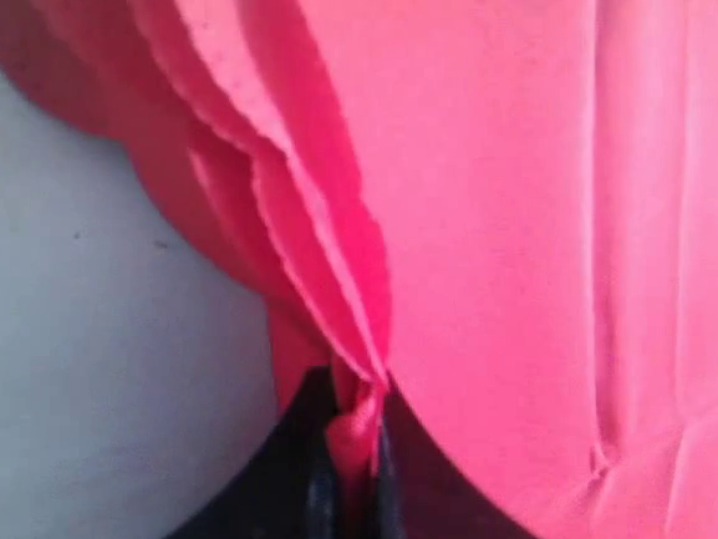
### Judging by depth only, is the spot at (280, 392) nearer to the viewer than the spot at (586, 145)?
yes

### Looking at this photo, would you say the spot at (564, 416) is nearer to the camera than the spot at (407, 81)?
no

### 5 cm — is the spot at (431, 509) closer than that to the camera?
no

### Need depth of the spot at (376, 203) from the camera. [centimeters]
17.0 cm

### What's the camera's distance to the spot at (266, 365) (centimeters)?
15.6 cm

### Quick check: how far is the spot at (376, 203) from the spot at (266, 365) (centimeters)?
5.3 cm

